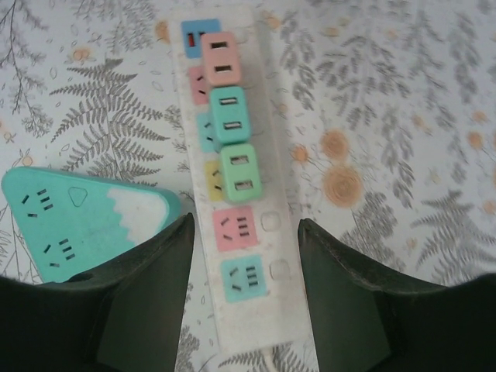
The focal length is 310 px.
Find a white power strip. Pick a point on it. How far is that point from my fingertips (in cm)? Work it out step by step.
Where the fingertips would meet: pixel (245, 224), depth ≈ 14.9 cm
White power strip: pixel (281, 310), depth ≈ 25.4 cm
Ahead = object depth - fingertip depth = 25.4 - 14.9 = 10.5 cm
Right of the fingertips ≈ 2.9 cm
Down from the fingertips ≈ 8.6 cm
Total distance = sqrt(ahead^2 + right^2 + down^2) = sqrt(10.5^2 + 2.9^2 + 8.6^2) = 13.9 cm
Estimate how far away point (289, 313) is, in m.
0.255
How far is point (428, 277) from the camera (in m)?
0.309
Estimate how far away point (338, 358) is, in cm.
8.4
